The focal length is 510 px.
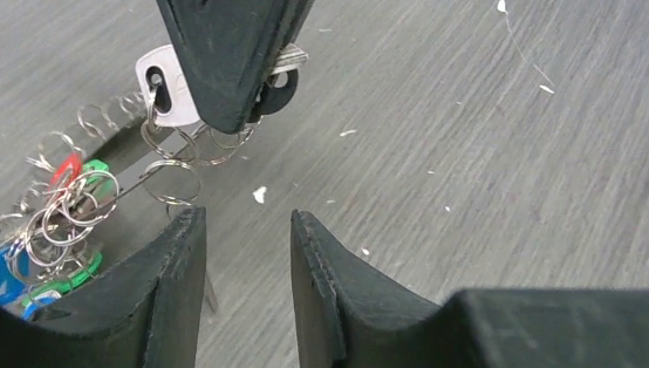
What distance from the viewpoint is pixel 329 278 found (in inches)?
3.62

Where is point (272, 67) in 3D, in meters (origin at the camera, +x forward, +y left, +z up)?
(0.140, 0.015, 0.033)

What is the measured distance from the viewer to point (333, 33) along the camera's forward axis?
13.74 inches

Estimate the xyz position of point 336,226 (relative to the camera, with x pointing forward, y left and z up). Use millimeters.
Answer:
(261, -5, -21)

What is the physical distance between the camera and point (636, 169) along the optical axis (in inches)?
11.26

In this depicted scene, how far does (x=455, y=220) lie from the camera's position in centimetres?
26.4

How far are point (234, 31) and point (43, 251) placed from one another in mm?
131

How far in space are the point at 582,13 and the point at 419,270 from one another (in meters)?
0.234

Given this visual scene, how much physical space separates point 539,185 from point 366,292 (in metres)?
0.219

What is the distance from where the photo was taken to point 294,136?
294 millimetres

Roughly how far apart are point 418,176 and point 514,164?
0.052 m

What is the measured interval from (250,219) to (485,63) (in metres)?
0.183

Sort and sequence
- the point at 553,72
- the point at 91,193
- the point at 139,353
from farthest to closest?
the point at 553,72 > the point at 91,193 > the point at 139,353

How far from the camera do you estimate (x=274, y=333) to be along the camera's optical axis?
0.228m

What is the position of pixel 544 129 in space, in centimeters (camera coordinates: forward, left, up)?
(30.1, -12.2, 3.1)

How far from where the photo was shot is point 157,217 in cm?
26.3

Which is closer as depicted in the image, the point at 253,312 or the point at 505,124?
the point at 253,312

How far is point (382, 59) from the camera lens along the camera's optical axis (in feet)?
1.095

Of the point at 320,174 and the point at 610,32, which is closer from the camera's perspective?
the point at 320,174

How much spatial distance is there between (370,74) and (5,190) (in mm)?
230

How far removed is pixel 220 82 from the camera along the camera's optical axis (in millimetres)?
137

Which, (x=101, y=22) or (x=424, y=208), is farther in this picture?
(x=101, y=22)

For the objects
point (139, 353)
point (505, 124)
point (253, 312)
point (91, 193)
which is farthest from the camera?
point (505, 124)
